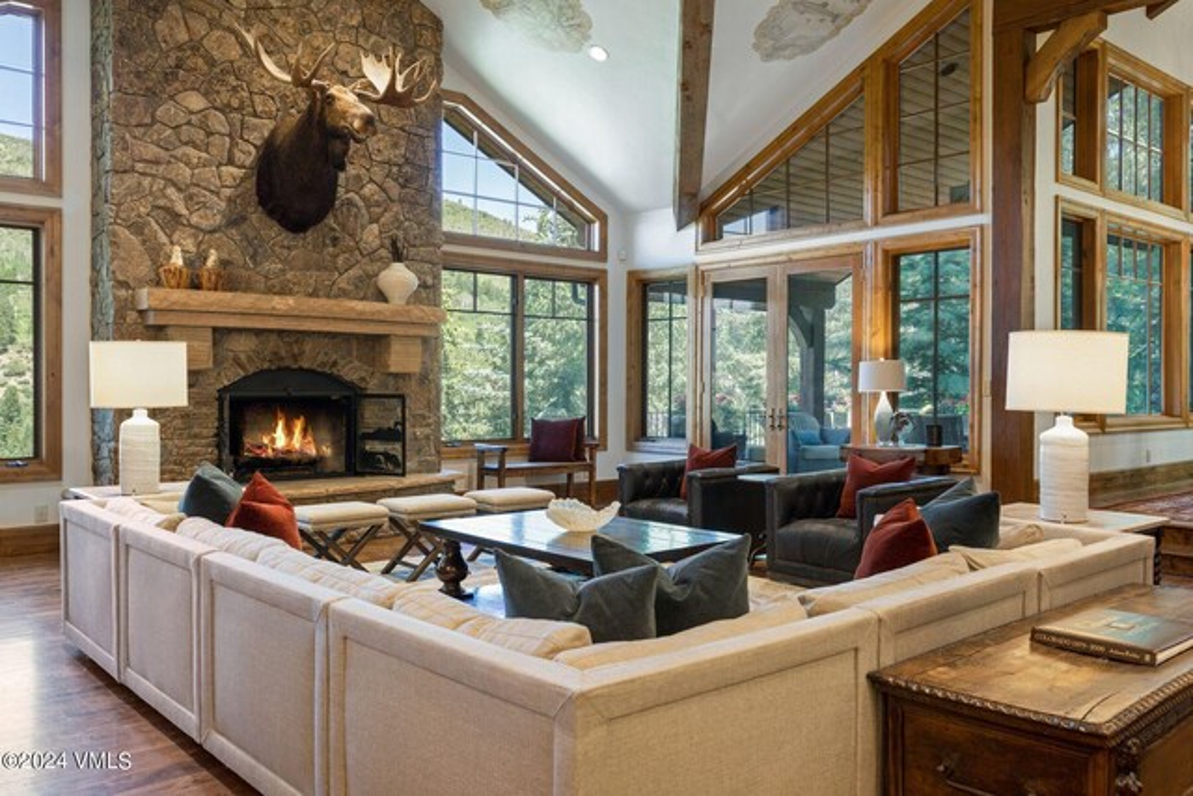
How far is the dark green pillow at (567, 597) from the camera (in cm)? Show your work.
Edges: (502, 593), (654, 608)
Real size ≈ 33.5 cm
Size in pixels = √((654 - 502)² + (608 - 593)²) = 153 px
Focal length ≈ 970 px
Depth = focal length × real size / size in pixels = 970 × 33.5 / 153 = 212.4 cm
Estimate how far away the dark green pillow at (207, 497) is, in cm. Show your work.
Edges: (214, 465), (187, 516)
Real size ≈ 23.0 cm
Size in pixels = √((214 - 187)² + (516 - 465)²) = 58 px
Depth = focal length × real size / size in pixels = 970 × 23.0 / 58 = 384.7 cm
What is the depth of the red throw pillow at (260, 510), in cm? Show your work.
Edges: (226, 522), (301, 547)
Real size ≈ 29.8 cm
Size in pixels = √((301 - 226)² + (547 - 522)²) = 79 px
Depth = focal length × real size / size in pixels = 970 × 29.8 / 79 = 365.9 cm
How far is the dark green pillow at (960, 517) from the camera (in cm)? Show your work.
Edges: (920, 513), (1000, 513)
Real size ≈ 26.3 cm
Size in pixels = 1000 - 920 = 80 px
Depth = focal length × real size / size in pixels = 970 × 26.3 / 80 = 318.9 cm
